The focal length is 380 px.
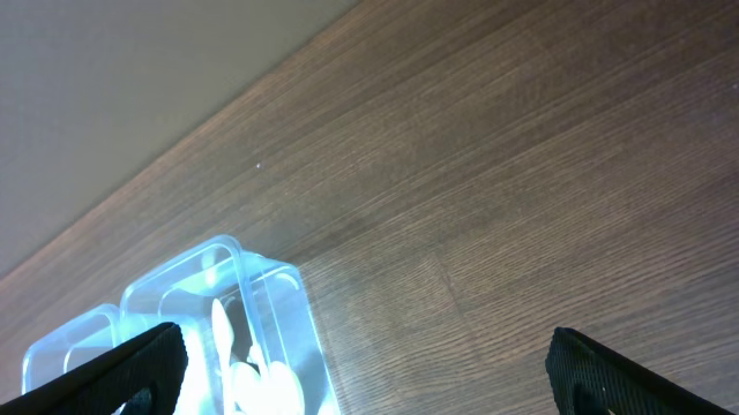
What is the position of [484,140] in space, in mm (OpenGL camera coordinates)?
(103, 58, -326)

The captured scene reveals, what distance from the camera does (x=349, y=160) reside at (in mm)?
374

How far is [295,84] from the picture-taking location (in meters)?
0.427

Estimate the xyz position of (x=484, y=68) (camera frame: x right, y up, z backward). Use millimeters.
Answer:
(108, 126, -341)

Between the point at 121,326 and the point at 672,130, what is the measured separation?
0.467 metres

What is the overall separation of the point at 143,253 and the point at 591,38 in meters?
0.525

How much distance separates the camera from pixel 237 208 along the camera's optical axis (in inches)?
16.42

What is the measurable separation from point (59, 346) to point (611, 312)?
1.567 feet

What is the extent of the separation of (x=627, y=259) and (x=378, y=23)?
322 millimetres

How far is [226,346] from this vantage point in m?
0.374

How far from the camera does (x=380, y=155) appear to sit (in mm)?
362

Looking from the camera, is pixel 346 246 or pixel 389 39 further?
pixel 389 39

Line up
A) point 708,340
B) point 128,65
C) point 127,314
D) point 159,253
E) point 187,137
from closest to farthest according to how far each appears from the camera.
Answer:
point 708,340
point 127,314
point 128,65
point 159,253
point 187,137

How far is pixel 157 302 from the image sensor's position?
1.109 feet

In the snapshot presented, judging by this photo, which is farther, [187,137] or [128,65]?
[187,137]

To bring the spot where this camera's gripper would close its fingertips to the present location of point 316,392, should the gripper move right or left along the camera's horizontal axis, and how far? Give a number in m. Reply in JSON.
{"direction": "left", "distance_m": 0.043}

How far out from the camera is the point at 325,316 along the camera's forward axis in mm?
345

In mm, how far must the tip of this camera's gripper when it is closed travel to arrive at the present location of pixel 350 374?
254

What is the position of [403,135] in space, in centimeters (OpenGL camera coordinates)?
(3.6, 6.8, -35.7)

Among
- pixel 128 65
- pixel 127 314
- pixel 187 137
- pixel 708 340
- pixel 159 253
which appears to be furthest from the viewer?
pixel 187 137

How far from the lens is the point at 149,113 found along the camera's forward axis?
17.02 inches

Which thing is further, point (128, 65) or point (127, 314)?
point (128, 65)

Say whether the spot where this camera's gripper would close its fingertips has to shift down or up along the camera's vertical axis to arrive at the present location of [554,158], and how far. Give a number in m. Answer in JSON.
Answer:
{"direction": "up", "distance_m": 0.073}

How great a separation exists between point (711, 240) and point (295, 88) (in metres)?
0.392

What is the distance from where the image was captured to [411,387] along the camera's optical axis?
30.1 centimetres

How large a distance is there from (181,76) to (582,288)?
1.424 feet

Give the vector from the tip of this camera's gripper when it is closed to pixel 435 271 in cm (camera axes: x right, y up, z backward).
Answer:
(5.9, -2.0, -22.0)
